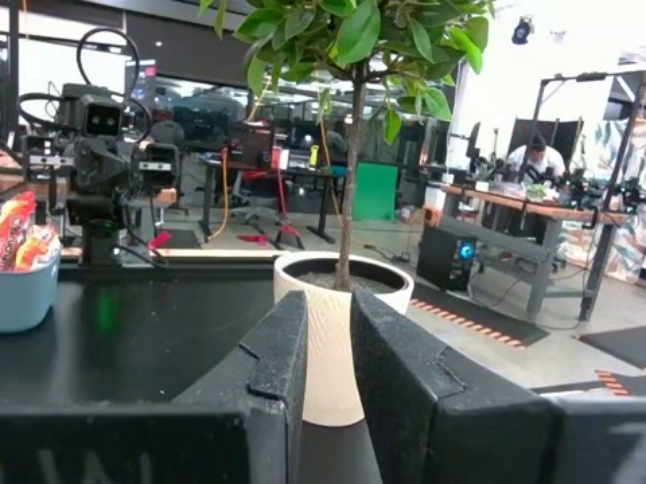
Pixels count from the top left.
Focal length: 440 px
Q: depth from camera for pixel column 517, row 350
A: 273 centimeters
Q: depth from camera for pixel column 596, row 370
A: 262 centimeters
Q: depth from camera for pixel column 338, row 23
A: 31 centimeters
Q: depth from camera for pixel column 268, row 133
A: 430 centimeters
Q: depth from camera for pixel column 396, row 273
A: 43 centimeters
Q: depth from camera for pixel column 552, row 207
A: 273 centimeters
